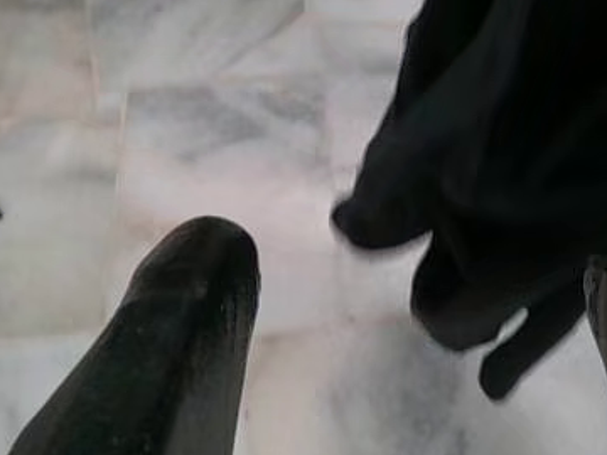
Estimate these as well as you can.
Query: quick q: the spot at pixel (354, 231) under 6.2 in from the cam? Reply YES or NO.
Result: NO
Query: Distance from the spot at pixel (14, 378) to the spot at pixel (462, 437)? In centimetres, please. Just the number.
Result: 51.1
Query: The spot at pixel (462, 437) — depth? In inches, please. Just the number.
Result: 28.6
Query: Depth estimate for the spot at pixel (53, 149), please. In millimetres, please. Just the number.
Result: 939
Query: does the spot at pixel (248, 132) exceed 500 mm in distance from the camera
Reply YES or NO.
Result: YES
